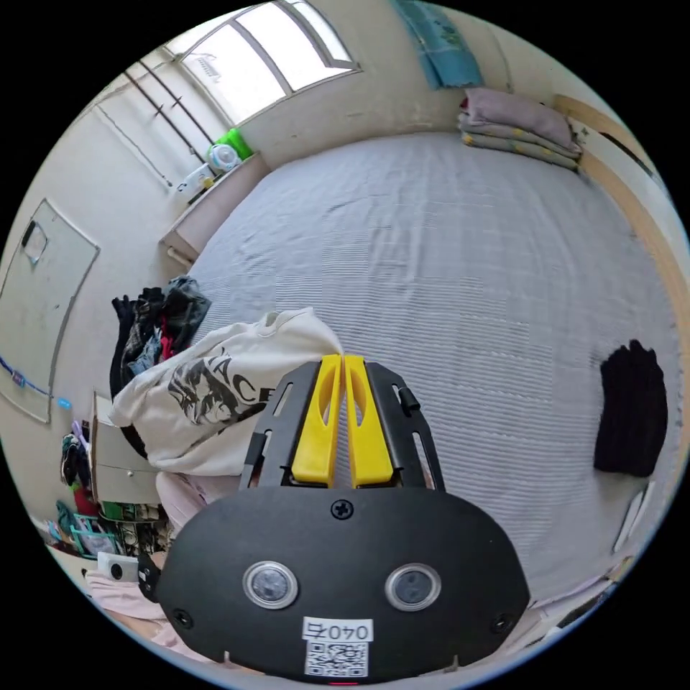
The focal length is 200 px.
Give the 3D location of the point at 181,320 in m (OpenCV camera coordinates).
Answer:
(-0.542, -0.101, 0.531)

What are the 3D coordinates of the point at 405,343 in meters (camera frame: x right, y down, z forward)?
(0.096, -0.012, 0.313)

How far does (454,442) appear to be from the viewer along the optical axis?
23.1 centimetres

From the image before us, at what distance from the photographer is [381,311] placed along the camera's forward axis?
352 mm

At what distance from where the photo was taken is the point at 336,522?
41 millimetres

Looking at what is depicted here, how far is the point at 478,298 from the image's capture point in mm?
296

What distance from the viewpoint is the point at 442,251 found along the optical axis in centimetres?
35.8

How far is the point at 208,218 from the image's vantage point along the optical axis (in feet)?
3.118

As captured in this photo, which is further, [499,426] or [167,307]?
[167,307]

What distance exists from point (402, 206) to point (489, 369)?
47.4 centimetres

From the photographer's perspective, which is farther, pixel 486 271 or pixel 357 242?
pixel 357 242

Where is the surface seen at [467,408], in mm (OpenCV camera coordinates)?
(170, 80, 241)

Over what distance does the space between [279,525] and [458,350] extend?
308mm

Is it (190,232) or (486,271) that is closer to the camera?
(486,271)

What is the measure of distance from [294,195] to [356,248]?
61.2cm

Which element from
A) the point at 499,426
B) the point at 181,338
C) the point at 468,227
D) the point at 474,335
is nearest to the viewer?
the point at 499,426

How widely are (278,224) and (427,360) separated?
0.719m

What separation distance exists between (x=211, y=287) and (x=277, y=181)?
2.833ft

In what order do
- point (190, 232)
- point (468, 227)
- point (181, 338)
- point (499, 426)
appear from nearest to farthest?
point (499, 426), point (468, 227), point (181, 338), point (190, 232)

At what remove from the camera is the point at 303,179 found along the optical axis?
31.77 inches

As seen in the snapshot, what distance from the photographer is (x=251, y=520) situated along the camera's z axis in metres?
0.039

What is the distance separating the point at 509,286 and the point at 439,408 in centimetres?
25.9

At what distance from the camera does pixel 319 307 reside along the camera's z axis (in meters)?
0.404
